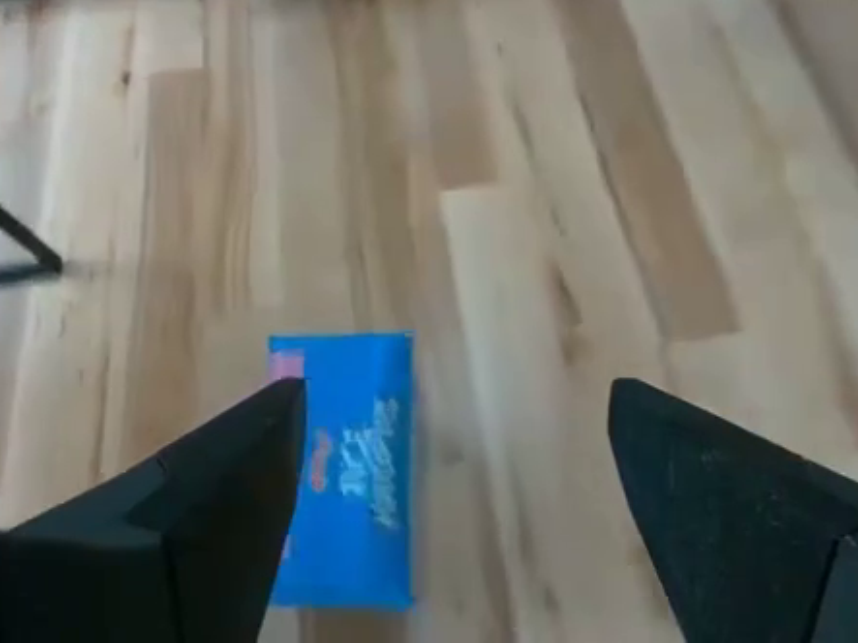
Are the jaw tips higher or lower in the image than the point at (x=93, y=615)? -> higher
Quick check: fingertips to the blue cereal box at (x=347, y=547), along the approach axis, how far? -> 1.0 inches
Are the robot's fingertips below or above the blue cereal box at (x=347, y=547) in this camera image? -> above
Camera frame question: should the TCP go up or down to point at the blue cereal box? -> down
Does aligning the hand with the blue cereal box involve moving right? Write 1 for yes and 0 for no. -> 0
